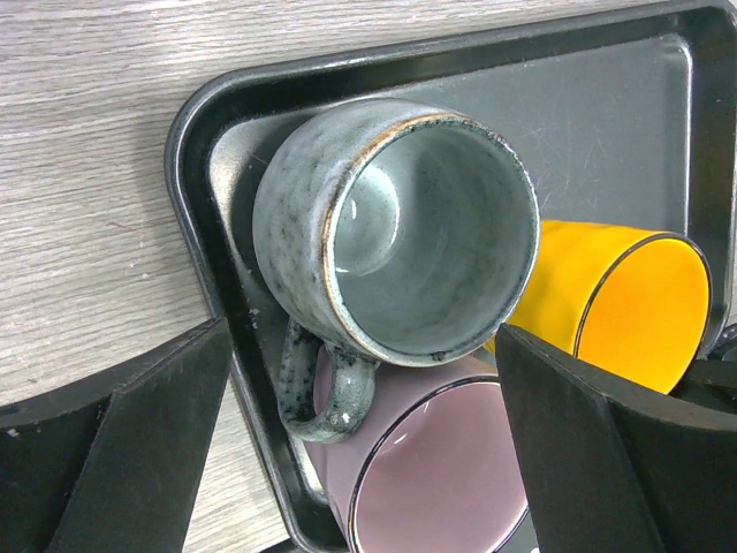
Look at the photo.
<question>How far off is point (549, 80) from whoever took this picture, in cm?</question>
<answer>About 24.8 cm</answer>
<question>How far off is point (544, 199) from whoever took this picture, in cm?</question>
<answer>About 26.5 cm</answer>
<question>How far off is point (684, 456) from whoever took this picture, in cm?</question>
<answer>About 6.1 cm</answer>
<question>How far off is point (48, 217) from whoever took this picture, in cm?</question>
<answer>About 16.8 cm</answer>
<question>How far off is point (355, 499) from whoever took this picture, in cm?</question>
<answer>About 14.9 cm</answer>
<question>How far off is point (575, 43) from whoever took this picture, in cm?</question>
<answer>About 24.5 cm</answer>
